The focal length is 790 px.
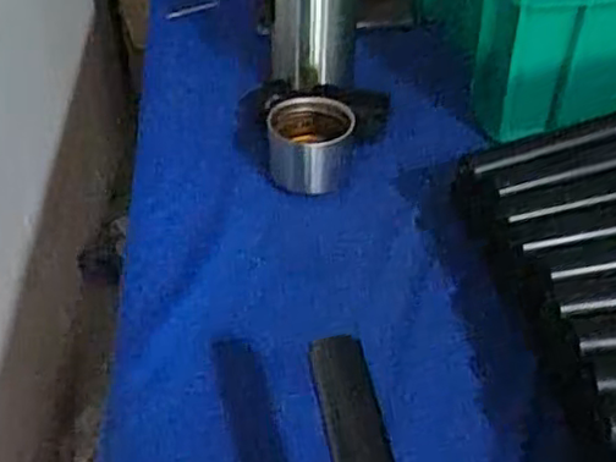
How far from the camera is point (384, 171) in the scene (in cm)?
57.3

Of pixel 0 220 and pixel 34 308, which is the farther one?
pixel 34 308

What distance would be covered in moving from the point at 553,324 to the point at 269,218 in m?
0.215

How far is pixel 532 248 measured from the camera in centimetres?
45.7

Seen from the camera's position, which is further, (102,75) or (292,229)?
(102,75)

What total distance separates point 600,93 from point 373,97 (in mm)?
174

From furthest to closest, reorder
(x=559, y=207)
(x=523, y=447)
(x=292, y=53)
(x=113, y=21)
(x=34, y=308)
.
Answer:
(x=113, y=21) > (x=34, y=308) > (x=292, y=53) > (x=559, y=207) > (x=523, y=447)

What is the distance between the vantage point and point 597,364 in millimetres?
390

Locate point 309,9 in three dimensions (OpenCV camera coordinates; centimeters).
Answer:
(0.1, -18.0, 64.3)

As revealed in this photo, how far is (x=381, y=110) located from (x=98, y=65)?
1.002 meters

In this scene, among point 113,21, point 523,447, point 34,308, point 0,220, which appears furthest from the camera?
point 113,21

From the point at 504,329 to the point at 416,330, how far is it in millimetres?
56

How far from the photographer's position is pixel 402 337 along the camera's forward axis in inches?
18.75

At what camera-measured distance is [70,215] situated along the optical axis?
141.6 centimetres

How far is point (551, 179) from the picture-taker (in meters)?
0.492

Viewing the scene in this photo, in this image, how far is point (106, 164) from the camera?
155.6 centimetres

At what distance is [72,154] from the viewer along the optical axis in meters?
1.608

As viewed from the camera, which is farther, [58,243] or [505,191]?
[58,243]

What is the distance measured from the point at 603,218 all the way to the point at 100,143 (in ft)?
4.199

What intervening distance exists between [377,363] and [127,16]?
1.103 meters

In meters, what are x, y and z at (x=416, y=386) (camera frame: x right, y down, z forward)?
(0.062, 0.089, 0.455)

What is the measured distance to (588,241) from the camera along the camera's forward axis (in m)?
0.453

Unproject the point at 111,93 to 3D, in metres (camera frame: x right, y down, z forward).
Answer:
(-0.384, -0.269, 1.530)
